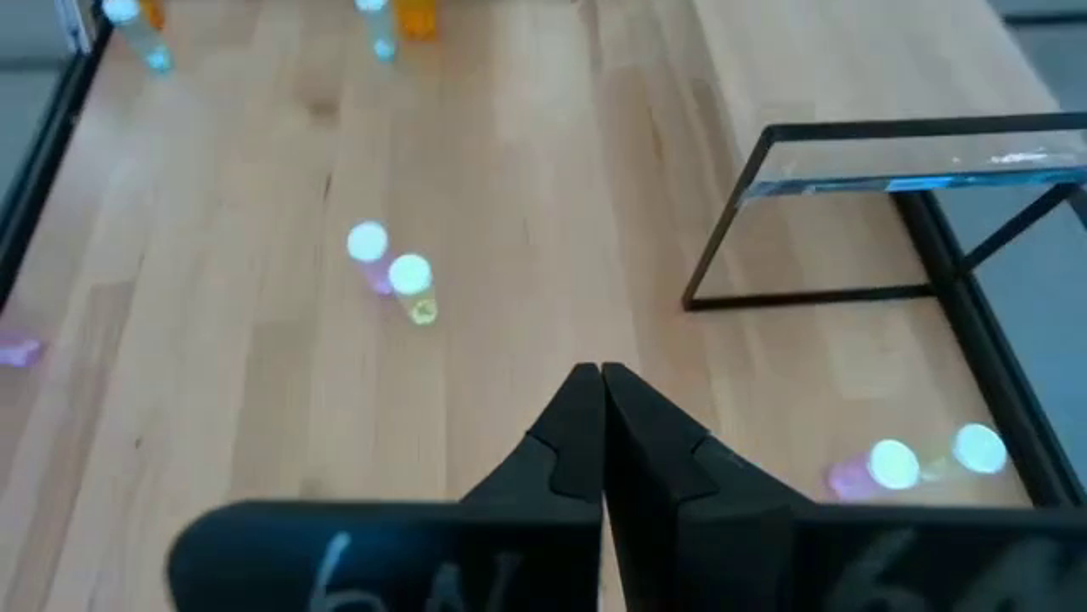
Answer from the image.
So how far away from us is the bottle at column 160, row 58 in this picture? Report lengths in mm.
About 515 mm.
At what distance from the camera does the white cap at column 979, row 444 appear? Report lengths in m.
About 0.311 m.
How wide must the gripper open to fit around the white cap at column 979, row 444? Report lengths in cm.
About 3.0 cm.
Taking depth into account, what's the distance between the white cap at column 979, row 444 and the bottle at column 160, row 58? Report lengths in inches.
About 28.3 in.
